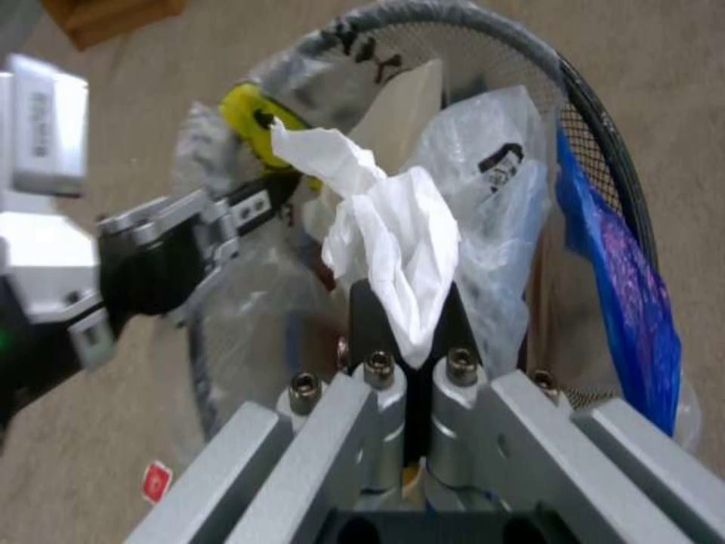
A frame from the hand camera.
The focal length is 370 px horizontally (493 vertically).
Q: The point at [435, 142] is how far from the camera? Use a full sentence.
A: Along the camera's viewing axis, the point at [435, 142] is 206 millimetres out.
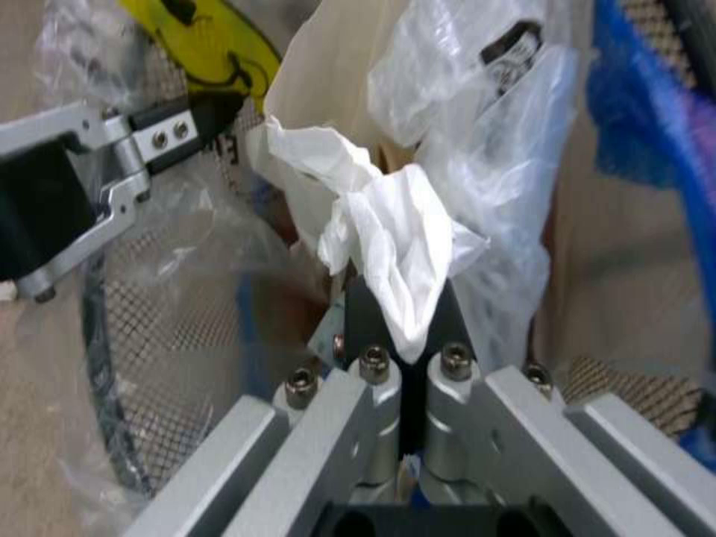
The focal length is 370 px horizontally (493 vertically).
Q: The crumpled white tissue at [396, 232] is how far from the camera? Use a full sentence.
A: Along the camera's viewing axis, the crumpled white tissue at [396, 232] is 123 millimetres out.
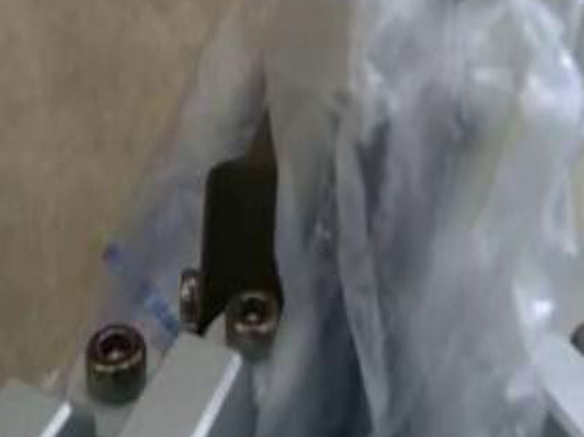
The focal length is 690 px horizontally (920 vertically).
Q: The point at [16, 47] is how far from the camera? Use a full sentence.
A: Along the camera's viewing axis, the point at [16, 47] is 523 millimetres out.
